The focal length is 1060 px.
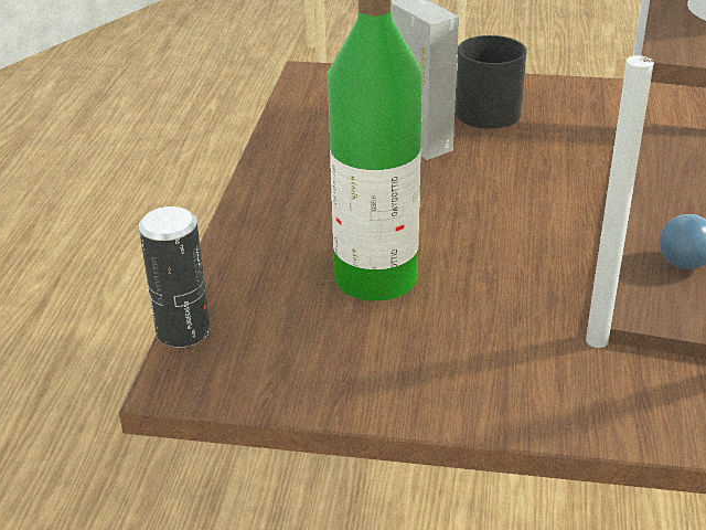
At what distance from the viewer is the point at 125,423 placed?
96.5 centimetres

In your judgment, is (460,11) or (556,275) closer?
(556,275)

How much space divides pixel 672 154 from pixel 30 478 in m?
1.21

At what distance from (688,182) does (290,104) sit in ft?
1.75

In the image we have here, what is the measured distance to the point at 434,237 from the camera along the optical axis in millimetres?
1172

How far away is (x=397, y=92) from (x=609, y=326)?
0.30m

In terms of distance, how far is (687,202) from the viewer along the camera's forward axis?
119.0cm

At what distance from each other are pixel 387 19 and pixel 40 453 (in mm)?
1241

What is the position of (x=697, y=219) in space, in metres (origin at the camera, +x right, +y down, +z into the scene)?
(0.345, -0.046, 1.061)

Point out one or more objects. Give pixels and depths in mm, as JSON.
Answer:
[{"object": "ball", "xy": [688, 242], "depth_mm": 1051}, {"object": "mug", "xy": [490, 84], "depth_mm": 1334}, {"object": "bottle", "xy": [375, 157], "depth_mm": 983}, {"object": "can", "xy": [174, 276], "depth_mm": 972}]

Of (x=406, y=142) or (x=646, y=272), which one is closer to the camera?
(x=406, y=142)

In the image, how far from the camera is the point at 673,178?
1232mm

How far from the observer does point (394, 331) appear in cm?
104.2

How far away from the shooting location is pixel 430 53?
4.017ft

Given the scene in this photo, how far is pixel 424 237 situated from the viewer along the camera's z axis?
117.2cm

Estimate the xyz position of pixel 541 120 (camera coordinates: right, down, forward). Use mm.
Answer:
(246, -188, 1385)

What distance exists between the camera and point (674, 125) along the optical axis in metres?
1.37
